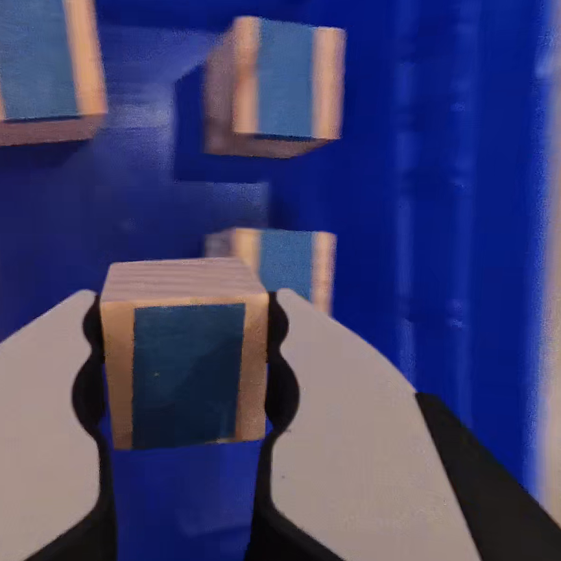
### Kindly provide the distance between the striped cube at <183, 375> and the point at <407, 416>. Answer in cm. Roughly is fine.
5 centimetres.

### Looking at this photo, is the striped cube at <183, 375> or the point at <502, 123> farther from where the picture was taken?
The point at <502, 123>.

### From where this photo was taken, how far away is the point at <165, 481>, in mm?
222 millimetres.

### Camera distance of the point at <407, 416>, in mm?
90 millimetres.

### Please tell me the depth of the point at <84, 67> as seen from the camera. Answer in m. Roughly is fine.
0.17 metres.

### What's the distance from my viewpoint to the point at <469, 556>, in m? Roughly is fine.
0.07 metres.

